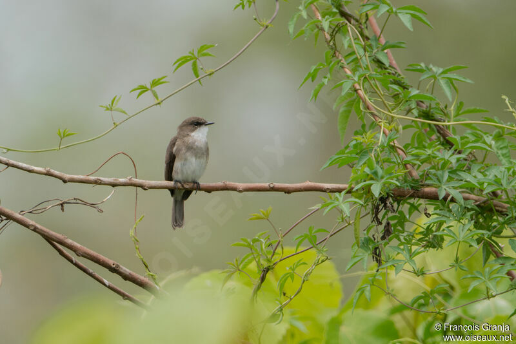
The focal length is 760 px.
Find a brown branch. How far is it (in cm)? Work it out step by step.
Location: (364, 100)
Edge pixels: (310, 6), (416, 178)
Size in the image = √((416 - 310)² + (178 - 6)²) = 202 px
True size ≈ 24.2 cm
Distance from the camera = focal length × true size / size in the image = 760 × 24.2 / 202 = 91.0 cm
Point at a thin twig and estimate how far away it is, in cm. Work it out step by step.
Location: (95, 275)
Edge pixels: (43, 238), (146, 308)
Size in the image = √((146 - 43)² + (308 - 238)²) = 125 px
True size ≈ 13.0 cm
Distance from the camera = focal length × true size / size in the image = 760 × 13.0 / 125 = 79.0 cm
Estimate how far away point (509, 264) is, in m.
0.80
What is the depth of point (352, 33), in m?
0.94
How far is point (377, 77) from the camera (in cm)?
87.5
